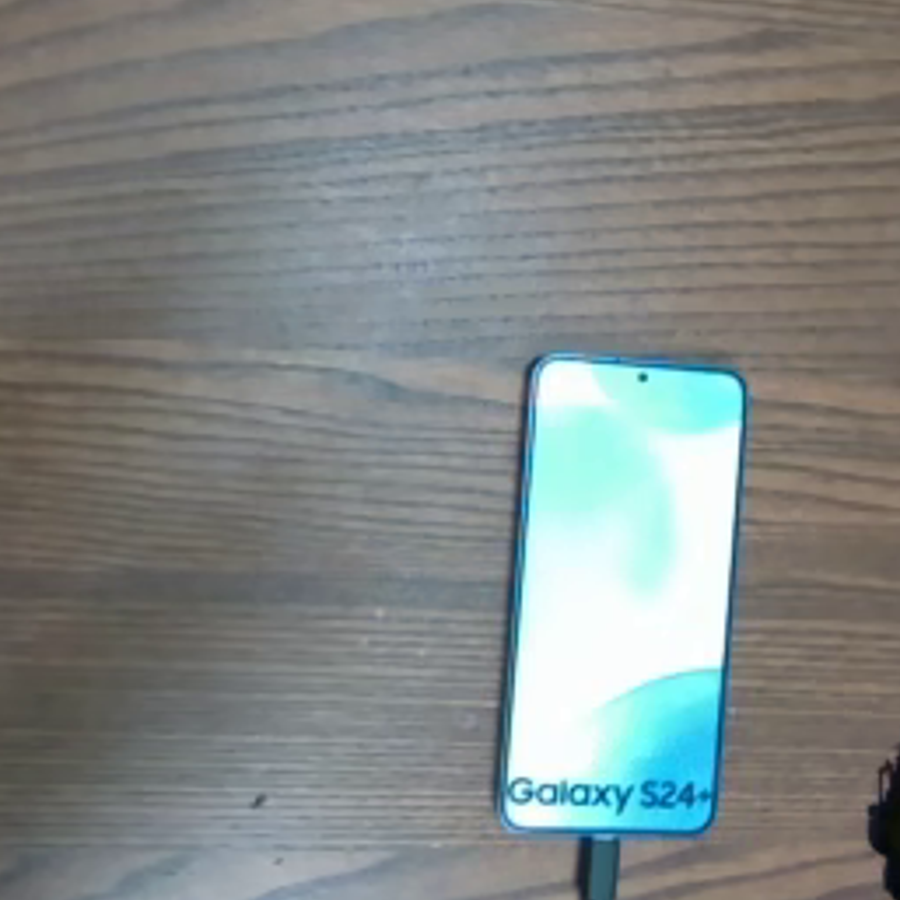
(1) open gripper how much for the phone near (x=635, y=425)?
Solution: 0.075m
